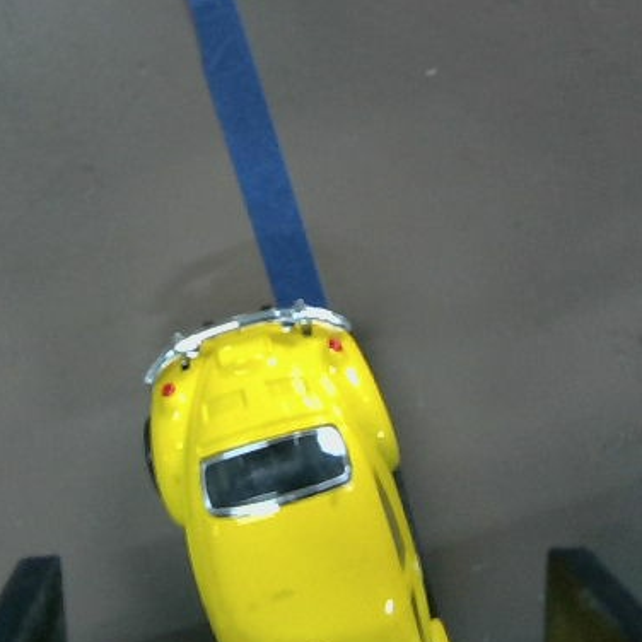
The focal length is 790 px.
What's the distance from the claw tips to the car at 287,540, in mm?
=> 28 mm away.
